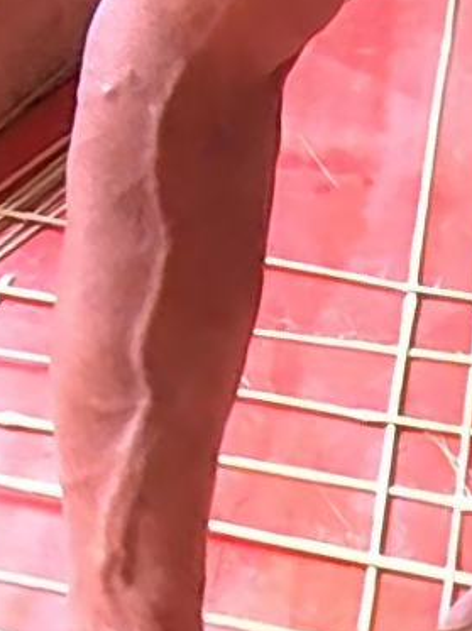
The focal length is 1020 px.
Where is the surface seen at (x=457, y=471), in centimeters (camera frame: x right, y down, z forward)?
(11.2, 7.8, 53.1)

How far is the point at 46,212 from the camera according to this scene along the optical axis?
664 mm

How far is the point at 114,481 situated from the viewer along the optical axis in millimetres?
355

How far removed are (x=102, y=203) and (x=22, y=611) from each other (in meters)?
0.244

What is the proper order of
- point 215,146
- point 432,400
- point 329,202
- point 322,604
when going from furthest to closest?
point 329,202
point 432,400
point 322,604
point 215,146

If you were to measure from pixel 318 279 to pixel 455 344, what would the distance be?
0.290 feet

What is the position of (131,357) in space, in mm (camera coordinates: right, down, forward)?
(-36, 14, 348)

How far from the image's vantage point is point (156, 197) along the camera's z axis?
1.103 feet

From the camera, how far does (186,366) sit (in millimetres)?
357

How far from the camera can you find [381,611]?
488 mm

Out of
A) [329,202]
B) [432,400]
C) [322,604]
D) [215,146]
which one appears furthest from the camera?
[329,202]

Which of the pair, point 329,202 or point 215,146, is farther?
point 329,202

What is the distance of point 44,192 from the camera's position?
2.219 feet

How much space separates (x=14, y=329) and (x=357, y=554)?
24.1cm

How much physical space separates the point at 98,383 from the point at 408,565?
21.8 cm

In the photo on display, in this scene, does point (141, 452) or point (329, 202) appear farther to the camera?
point (329, 202)

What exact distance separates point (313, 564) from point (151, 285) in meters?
0.218

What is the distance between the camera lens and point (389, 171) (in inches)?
26.50

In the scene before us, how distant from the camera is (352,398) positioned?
22.10 inches

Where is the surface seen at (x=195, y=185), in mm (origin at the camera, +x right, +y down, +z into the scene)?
(-14, -44, 342)

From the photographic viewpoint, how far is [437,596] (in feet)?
1.609

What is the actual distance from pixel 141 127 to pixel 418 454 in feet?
0.900

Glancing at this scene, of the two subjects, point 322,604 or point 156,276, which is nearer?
point 156,276
